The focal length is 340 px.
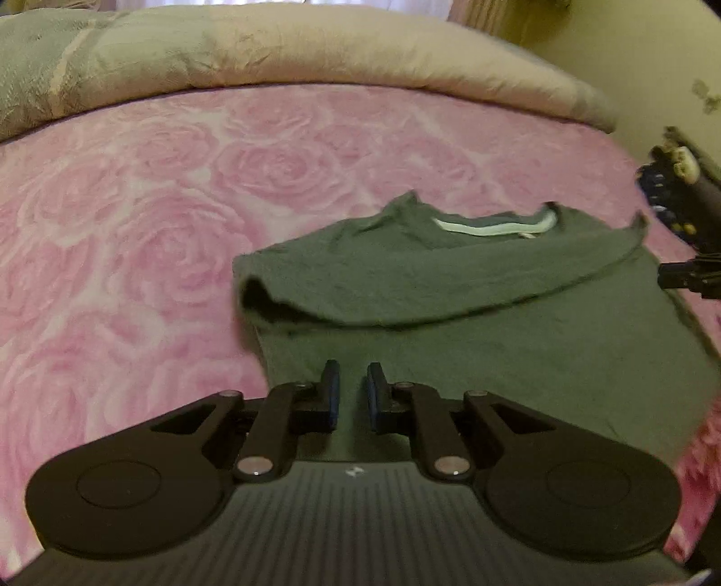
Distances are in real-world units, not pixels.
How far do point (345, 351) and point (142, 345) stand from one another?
11.1cm

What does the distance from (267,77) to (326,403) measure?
48.2 centimetres

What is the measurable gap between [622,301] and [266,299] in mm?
295

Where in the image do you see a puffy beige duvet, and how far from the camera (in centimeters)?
[316,50], 41.1 centimeters

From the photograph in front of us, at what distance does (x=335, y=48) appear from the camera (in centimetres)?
42.2

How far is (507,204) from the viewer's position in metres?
0.318

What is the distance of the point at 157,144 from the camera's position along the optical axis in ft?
0.947

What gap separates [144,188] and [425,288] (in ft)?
0.795

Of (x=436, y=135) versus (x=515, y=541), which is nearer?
(x=515, y=541)

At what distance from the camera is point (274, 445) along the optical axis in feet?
0.220

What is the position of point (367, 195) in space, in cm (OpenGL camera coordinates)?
(1.2, 8.1, -28.5)

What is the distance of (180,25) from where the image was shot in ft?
1.169

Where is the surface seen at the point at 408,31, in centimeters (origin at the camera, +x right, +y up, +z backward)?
(10.8, 50.9, -51.7)

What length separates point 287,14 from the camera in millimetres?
441

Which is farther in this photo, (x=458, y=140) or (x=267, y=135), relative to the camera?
(x=458, y=140)

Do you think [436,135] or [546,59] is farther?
[546,59]

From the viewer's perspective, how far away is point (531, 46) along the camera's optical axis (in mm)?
1464

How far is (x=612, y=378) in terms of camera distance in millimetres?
180
